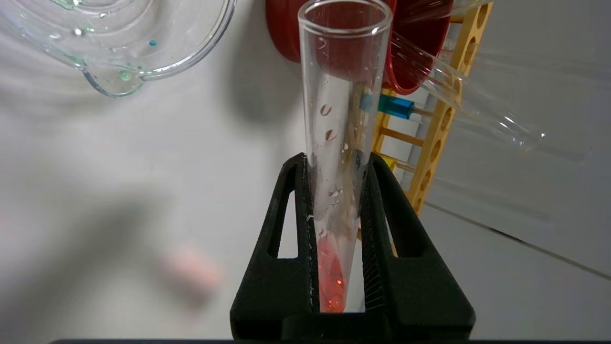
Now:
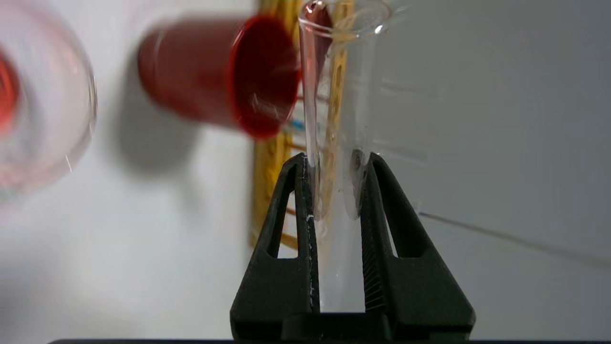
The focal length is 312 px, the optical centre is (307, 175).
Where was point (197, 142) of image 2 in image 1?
[303, 101]
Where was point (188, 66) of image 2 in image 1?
out of view
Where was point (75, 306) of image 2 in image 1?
[152, 252]
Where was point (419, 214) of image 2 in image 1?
[513, 240]
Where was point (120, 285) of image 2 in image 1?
[197, 242]
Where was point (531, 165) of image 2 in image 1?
out of view
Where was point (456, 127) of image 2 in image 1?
[586, 144]
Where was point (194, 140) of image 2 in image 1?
[301, 97]
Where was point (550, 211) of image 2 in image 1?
out of view
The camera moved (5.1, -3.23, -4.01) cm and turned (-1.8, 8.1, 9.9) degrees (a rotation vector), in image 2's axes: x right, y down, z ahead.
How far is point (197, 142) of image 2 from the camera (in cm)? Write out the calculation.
Same point in image 1: (303, 101)
Lens distortion: small
With the camera's turn undone = (303, 101) rotated by (1.8, -8.1, -9.9) degrees = (245, 95)
Shift in x = 245 - 197 = 48 px
Pixels from centre = 245 - 307 = -62 px
Depth = (focal length * move right - pixels from centre * move ahead) / shift = (312 * 5.1 - (-62) * (-4.01)) / 48 = (1591.2 - 248.62) / 48 = 1342.58 / 48 = 28.0 cm
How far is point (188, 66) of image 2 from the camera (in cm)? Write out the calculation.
Same point in image 1: out of view, so can't triangulate
Depth ~ 18.8 cm
